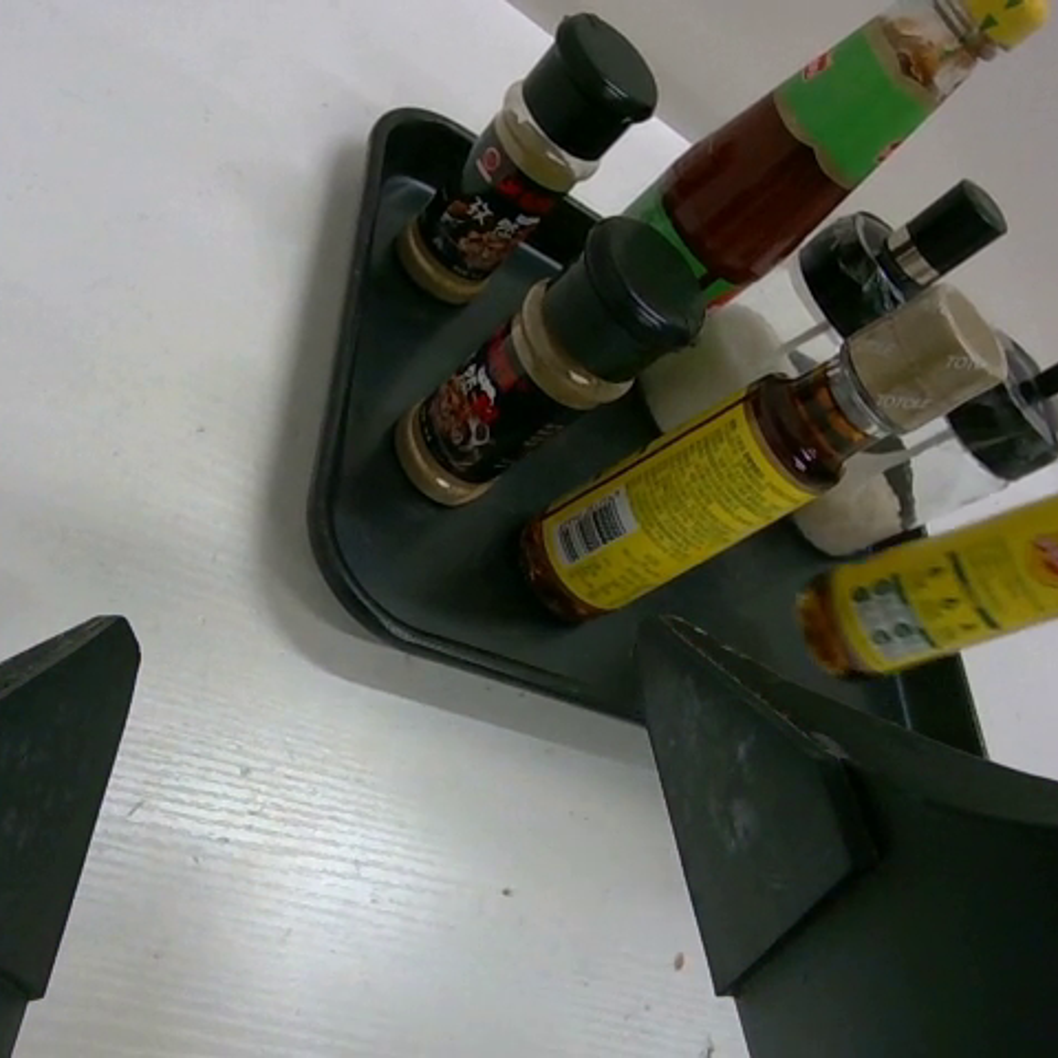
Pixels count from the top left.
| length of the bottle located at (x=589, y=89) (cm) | 10.8 |
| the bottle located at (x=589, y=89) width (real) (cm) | 3.6 |
